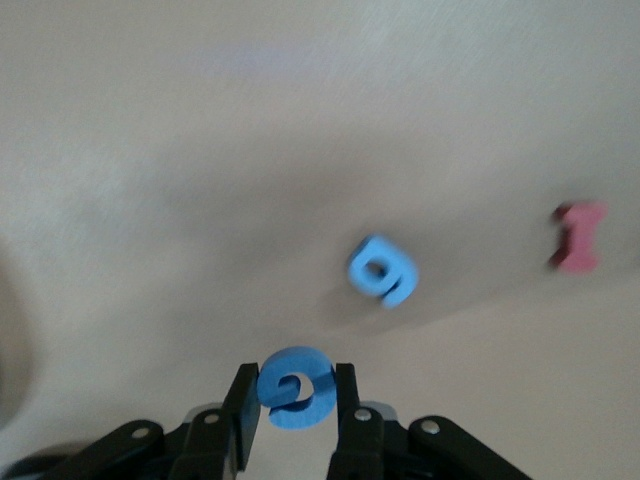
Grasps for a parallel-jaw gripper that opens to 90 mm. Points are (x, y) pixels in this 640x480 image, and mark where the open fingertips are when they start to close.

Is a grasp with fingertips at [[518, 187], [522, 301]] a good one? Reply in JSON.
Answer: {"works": false, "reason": "misses"}

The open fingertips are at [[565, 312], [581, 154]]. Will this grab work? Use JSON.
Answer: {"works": true}

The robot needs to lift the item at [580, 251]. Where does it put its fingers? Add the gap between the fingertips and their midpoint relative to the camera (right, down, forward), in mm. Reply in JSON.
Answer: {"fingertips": [[576, 177], [576, 293]], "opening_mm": 58, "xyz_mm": [118, -2, 178]}

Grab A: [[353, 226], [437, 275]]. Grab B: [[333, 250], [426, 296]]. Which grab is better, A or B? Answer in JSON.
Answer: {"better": "B", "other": "slips"}

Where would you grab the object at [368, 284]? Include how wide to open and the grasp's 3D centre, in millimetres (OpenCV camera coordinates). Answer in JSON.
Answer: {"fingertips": [[336, 214], [424, 321]], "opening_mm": 71, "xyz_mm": [29, 14, 188]}

